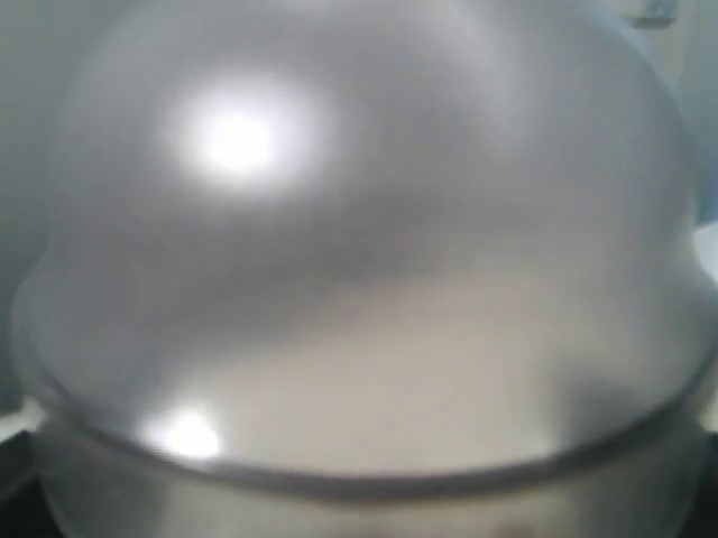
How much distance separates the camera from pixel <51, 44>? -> 21.8in.
